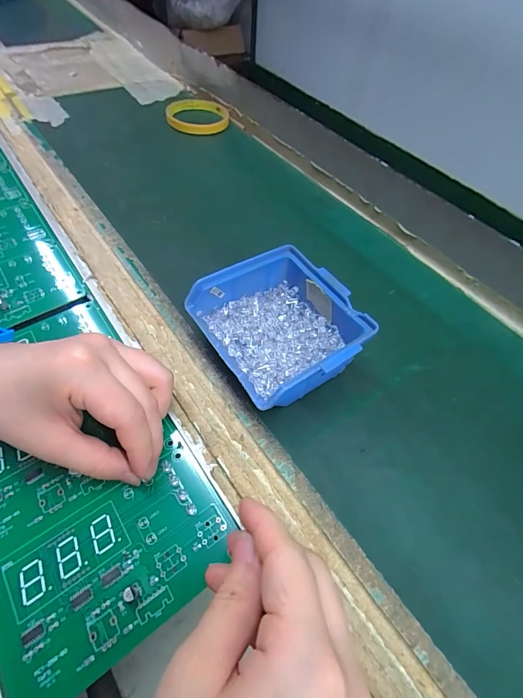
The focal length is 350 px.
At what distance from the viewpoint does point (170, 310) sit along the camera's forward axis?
282mm

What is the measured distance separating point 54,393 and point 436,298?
12.13 inches

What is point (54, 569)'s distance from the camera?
0.626ft

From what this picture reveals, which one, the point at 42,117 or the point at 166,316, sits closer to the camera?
the point at 166,316

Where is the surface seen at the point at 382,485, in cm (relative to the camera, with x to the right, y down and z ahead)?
(7.7, 8.6, 21.9)

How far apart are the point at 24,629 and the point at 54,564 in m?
0.029

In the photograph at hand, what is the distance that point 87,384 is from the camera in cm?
17.5

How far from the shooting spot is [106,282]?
0.300 m

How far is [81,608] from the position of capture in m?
0.182

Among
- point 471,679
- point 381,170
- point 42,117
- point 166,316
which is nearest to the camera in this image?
point 471,679

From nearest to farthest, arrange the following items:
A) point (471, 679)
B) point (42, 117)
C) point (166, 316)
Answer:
point (471, 679) → point (166, 316) → point (42, 117)

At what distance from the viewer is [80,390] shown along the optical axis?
0.175 metres

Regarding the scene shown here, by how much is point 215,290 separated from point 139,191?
211 millimetres

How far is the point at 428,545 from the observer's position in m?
0.200

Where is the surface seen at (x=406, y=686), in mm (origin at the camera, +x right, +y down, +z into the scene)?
(69, 161, 166)

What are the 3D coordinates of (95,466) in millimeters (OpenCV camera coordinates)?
(-95, 67, 199)

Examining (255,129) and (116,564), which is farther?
(255,129)

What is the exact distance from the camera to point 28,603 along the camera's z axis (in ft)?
0.598

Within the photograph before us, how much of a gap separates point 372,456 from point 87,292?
10.57 inches

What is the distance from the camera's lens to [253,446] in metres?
0.225

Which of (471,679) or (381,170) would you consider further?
(381,170)

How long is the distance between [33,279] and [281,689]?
1.113 feet

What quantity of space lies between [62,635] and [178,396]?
0.449ft
